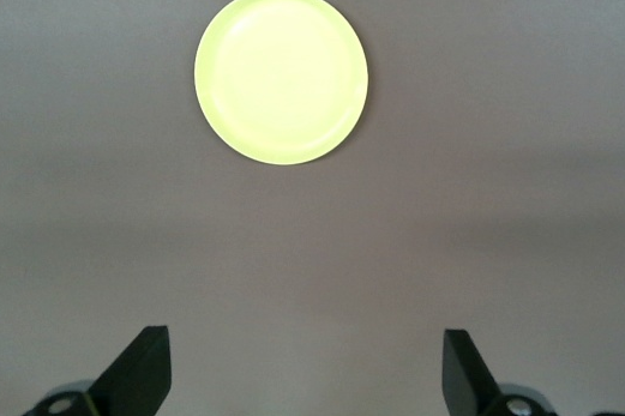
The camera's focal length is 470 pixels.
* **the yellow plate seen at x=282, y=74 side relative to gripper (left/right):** left
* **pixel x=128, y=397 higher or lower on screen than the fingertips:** lower
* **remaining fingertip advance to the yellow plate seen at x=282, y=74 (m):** 0.355
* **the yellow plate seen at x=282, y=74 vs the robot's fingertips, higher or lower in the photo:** higher
